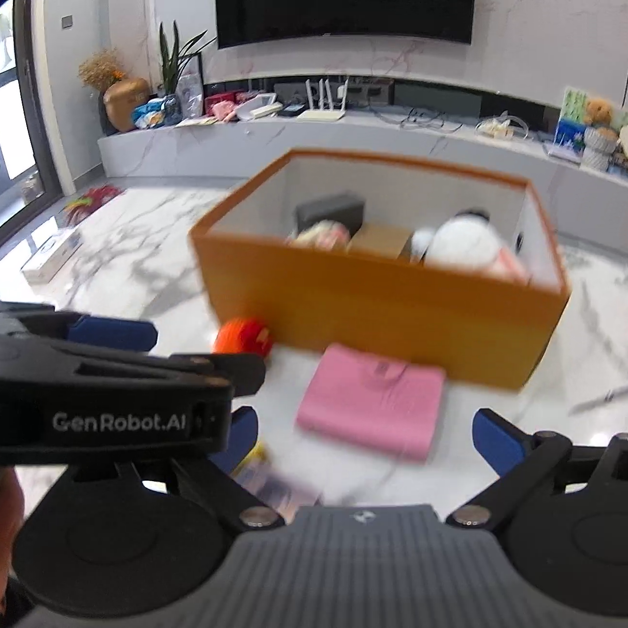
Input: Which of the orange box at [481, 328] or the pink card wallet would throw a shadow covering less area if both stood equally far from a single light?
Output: the pink card wallet
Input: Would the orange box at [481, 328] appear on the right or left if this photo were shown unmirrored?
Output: right
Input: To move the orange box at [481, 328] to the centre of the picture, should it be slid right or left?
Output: left
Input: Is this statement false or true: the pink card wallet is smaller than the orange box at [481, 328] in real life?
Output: true
